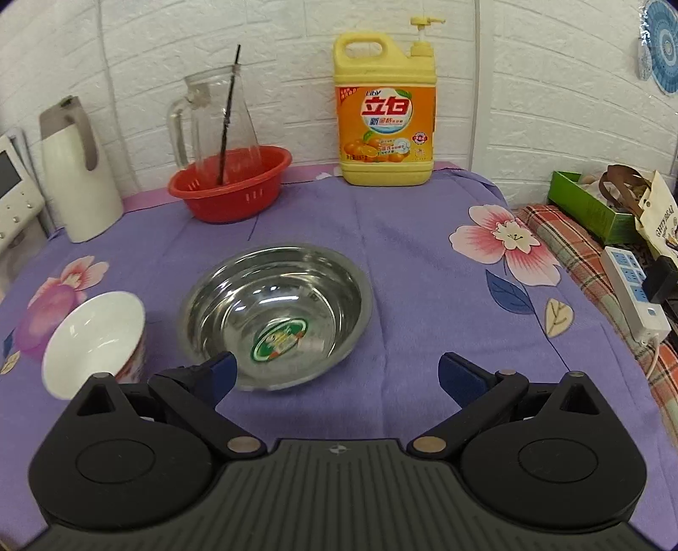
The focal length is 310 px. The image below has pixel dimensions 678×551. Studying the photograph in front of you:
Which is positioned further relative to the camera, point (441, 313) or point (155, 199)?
point (155, 199)

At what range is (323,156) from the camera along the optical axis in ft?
1.769

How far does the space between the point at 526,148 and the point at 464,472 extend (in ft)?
2.244

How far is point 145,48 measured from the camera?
362mm

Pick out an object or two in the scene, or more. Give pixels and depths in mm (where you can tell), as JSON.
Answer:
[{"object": "power strip", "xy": [634, 288]}, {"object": "steel bowl", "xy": [276, 314], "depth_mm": 253}]

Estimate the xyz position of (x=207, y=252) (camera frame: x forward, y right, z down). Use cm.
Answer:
(36.0, -16.1, -2.7)

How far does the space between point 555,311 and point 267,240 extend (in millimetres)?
323

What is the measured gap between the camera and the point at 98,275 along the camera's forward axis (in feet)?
1.122

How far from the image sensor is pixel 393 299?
0.923 feet

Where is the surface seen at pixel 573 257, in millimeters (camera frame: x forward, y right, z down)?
(444, 409, -31)

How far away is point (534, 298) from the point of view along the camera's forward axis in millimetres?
258

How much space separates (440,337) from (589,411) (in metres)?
0.182

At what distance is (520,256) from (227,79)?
16.31 inches

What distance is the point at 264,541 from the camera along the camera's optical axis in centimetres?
3.3

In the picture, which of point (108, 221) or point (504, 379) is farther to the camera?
point (108, 221)

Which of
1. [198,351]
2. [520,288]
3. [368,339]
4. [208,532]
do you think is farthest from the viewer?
[520,288]

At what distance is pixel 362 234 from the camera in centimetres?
36.6

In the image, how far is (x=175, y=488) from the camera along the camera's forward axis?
4.0 cm
